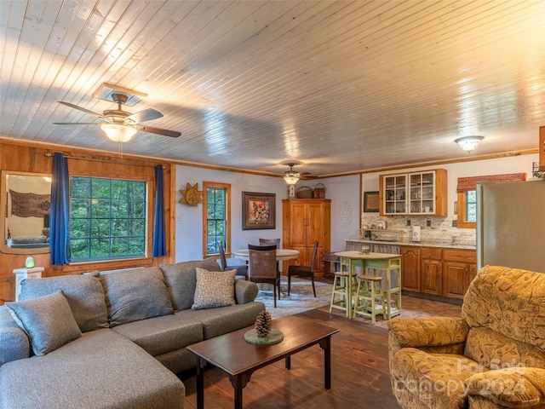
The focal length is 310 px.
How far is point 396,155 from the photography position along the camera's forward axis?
5.41 m

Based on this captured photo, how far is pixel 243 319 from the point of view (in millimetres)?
3219

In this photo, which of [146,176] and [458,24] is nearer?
[458,24]

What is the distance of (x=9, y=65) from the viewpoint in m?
2.23

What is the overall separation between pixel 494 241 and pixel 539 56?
4.46 ft

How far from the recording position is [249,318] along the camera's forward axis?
330 centimetres

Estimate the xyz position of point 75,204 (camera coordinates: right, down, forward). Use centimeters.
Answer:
(-316, 1, 497)

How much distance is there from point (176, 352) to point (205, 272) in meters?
0.98

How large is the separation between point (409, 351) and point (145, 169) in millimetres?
5039

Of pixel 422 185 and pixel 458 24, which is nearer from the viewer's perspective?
pixel 458 24

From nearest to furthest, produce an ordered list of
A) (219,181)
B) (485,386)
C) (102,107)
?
(485,386), (102,107), (219,181)

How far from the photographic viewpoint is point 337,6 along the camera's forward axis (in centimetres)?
160

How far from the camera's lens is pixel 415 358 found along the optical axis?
196 centimetres

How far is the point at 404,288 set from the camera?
19.0 feet

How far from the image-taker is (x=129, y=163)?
5371 mm

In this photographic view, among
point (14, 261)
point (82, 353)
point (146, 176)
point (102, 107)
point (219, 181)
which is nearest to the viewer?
point (82, 353)

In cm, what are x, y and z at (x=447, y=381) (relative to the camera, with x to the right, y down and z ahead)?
(98, 99, 173)

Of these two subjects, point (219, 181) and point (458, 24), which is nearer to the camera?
point (458, 24)

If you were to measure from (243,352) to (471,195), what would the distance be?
205 inches

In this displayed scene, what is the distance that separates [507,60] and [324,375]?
2844 mm

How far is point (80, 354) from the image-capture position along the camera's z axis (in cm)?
214

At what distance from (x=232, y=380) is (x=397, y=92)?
2585 millimetres

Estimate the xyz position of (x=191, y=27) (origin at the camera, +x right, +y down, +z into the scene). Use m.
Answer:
(-0.47, -1.02, 1.80)
